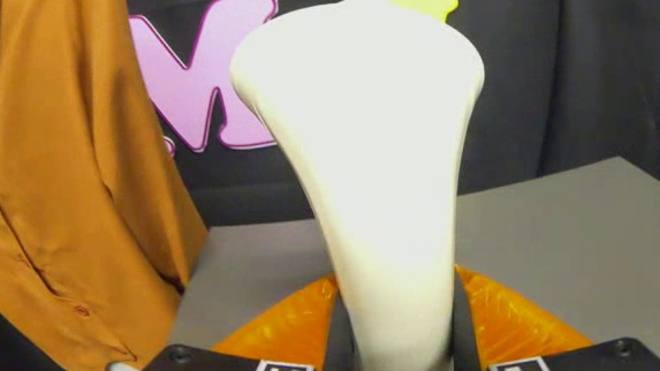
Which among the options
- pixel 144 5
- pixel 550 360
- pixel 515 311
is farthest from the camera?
pixel 144 5

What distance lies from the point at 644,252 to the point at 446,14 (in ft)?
1.993

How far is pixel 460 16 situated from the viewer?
0.647 meters

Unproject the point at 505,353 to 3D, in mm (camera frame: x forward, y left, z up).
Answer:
(84, -42, -54)

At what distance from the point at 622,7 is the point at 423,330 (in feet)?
2.748

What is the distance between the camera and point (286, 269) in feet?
1.112

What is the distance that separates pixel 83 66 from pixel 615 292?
1.506 feet

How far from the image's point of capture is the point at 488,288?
122mm

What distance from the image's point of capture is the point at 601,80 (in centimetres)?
65.3

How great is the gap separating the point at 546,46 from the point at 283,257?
2.521 ft

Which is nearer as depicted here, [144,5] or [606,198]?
[606,198]

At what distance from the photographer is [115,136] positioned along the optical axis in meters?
0.255

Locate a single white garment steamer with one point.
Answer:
(366, 141)

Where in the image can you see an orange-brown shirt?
[37, 141]

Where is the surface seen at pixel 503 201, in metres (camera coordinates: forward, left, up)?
(0.356, -0.174, -0.024)

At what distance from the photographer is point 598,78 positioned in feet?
2.172

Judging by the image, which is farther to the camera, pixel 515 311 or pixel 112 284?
pixel 112 284

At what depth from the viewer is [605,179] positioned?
34.5 centimetres

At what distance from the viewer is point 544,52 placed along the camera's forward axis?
707mm
